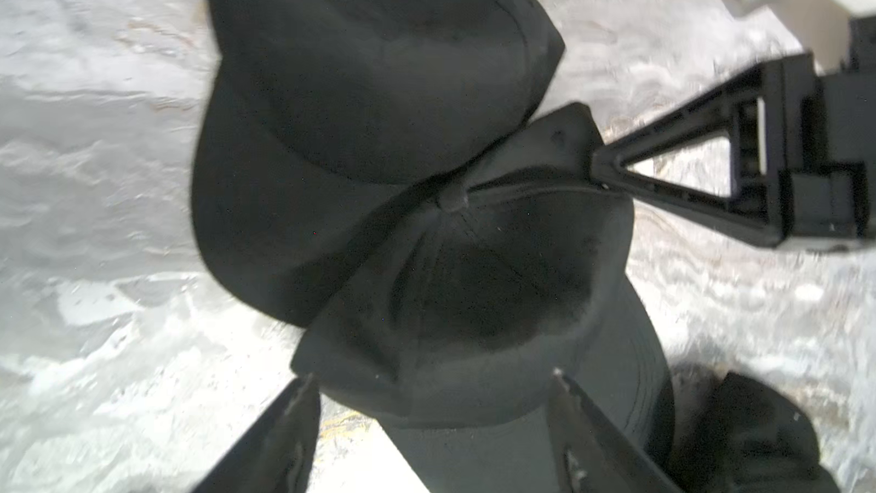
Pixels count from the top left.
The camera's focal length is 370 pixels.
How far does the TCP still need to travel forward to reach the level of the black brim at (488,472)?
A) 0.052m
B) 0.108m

A

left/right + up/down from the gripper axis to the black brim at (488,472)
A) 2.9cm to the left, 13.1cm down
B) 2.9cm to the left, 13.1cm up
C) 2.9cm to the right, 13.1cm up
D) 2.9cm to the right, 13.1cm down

D

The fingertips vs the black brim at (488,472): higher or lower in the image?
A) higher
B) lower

A

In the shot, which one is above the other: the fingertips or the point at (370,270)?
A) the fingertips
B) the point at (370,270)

B

